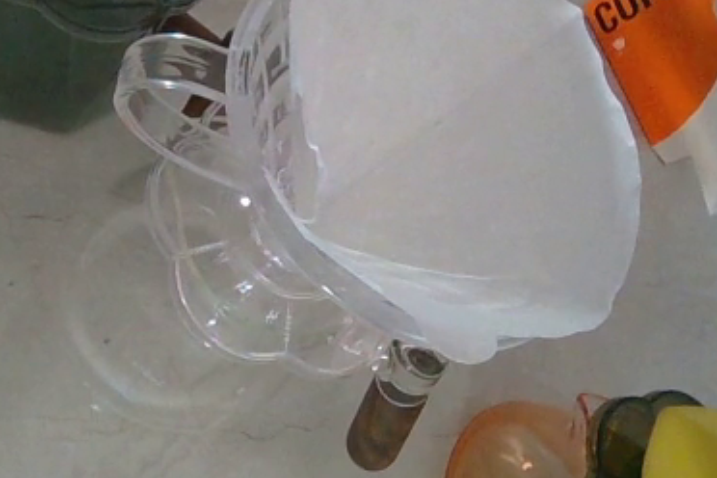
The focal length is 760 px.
Prompt: Reading the image line by line, starting at the top like a page of text, which of the white paper cone or the dark dripper comes earlier?
Response: the dark dripper

Prompt: Which side should I shove the dark dripper from, left or right, so it slides out of the frame across the closer side edge?
Response: right

Prompt: If this photo were printed on thin paper and viewed from the back against a light, which side would the dark dripper be on, right or left?
Response: right

